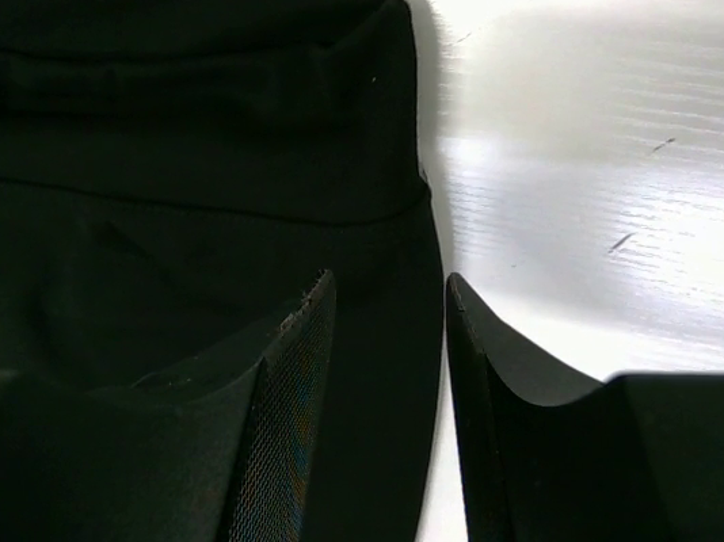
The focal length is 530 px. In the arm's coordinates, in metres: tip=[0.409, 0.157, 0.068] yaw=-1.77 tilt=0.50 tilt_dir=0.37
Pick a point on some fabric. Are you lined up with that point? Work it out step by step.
Fabric: pixel (190, 144)
Going straight down, the gripper lands at: (430, 213)
Gap right in the picture ≈ -0.089 m
Gap up in the picture ≈ 0.020 m
Picture right, in the arm's axes = (cos(yaw), sin(yaw)) = (cos(-1.77), sin(-1.77)) = (-0.198, -0.980)
Picture up, in the arm's axes = (-sin(yaw), cos(yaw)) = (0.980, -0.198)
Move = gap right * picture right + gap up * picture up = -0.089 * (-0.198, -0.980) + 0.020 * (0.980, -0.198) = (0.037, 0.083) m
Target = tip + move = (0.409, 0.157) + (0.037, 0.083) = (0.446, 0.240) m
Length of the move = sqrt(0.037^2 + 0.083^2) = 0.091 m
Lined up (within 0.02 m)? 0.091 >= 0.02, so no
